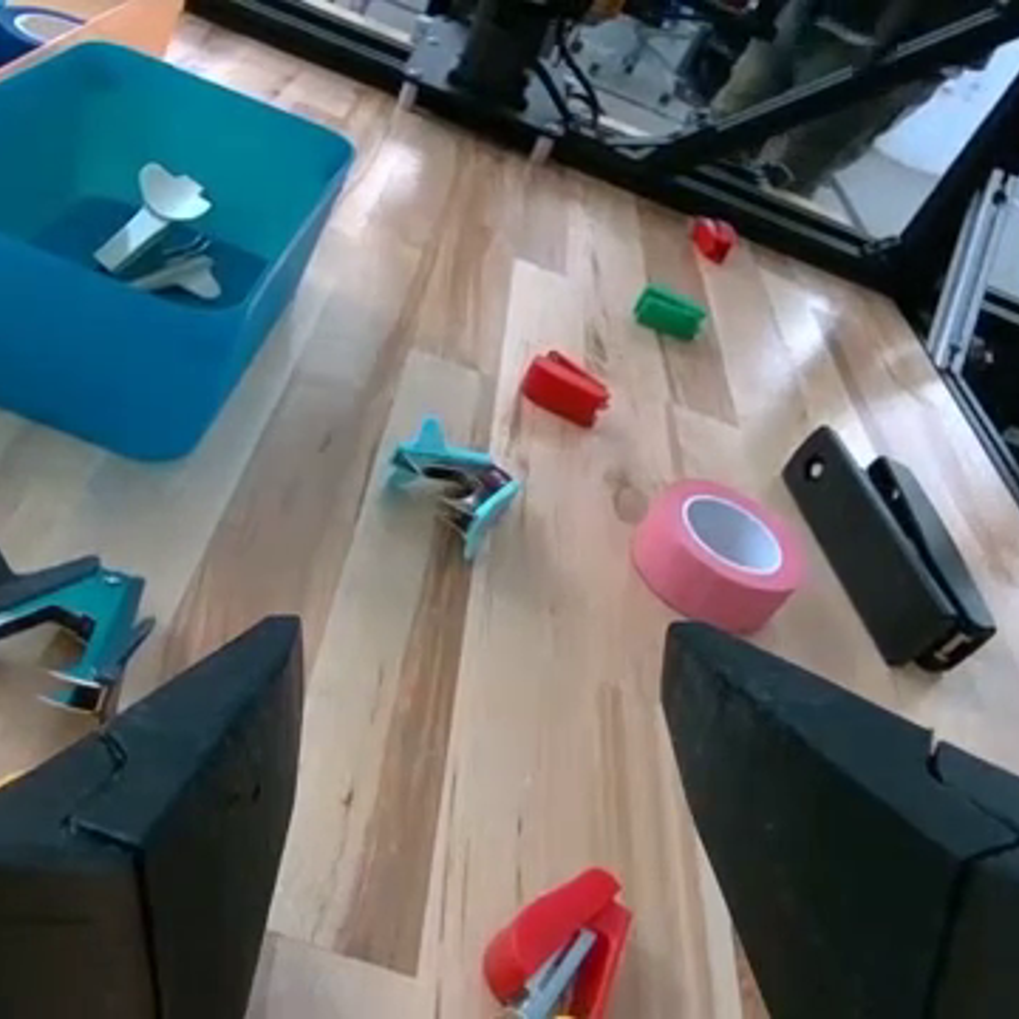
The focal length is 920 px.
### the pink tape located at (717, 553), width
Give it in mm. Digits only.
61

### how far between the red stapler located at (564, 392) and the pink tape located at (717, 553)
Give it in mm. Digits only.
106

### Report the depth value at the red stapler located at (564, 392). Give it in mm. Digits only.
420

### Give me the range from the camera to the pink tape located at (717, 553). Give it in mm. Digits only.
359

